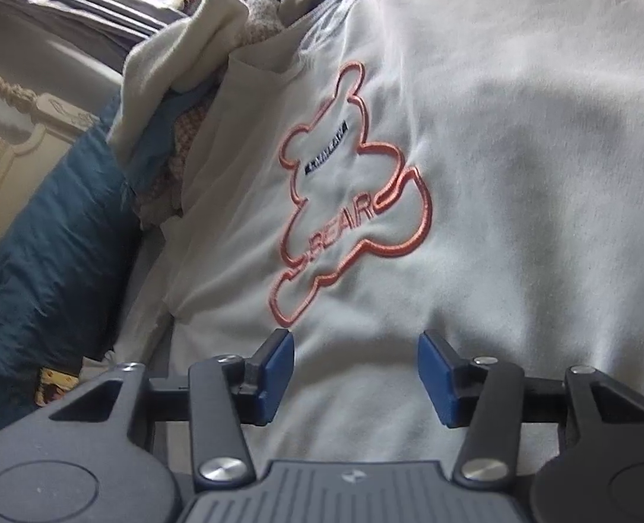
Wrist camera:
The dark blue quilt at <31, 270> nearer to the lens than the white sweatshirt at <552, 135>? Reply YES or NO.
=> NO
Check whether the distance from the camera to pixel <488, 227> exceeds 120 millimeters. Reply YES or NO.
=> YES
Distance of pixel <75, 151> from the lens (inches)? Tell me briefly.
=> The distance between the lens and pixel <75, 151> is 39.6 inches.
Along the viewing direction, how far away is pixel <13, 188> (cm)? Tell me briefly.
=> Along the camera's viewing axis, pixel <13, 188> is 128.5 centimeters out.
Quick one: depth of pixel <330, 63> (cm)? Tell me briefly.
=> The camera is separated from pixel <330, 63> by 35.9 centimeters.
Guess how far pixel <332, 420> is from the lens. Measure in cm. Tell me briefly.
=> Pixel <332, 420> has a depth from the camera of 21.8 centimeters.
